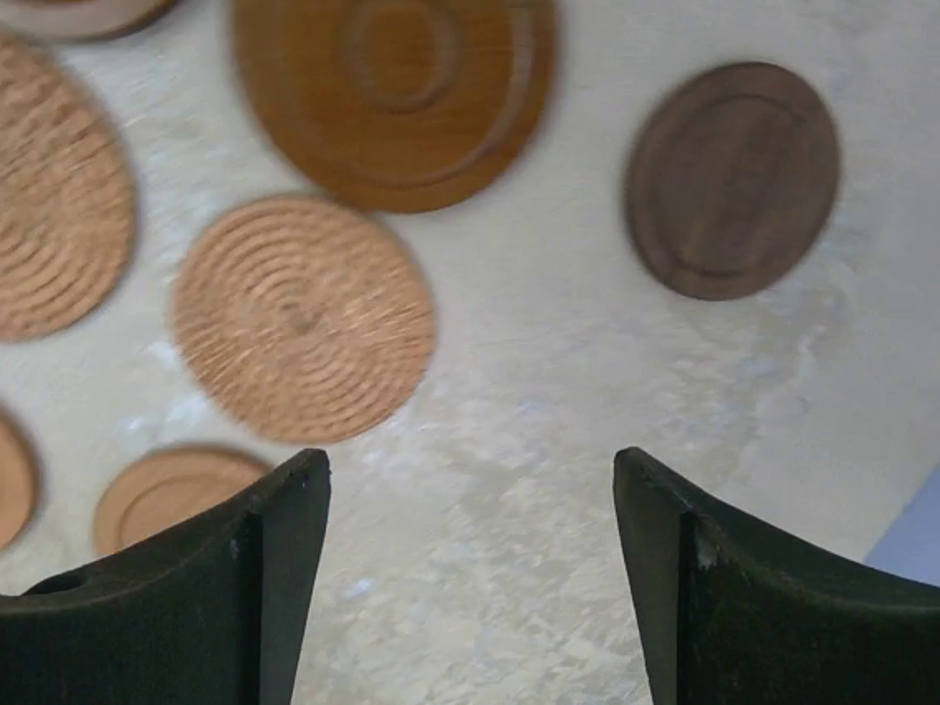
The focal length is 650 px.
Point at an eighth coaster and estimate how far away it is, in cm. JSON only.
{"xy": [733, 179], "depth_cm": 25.5}
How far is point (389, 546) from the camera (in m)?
0.301
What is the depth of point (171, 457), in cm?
26.5
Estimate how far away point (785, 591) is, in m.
0.069
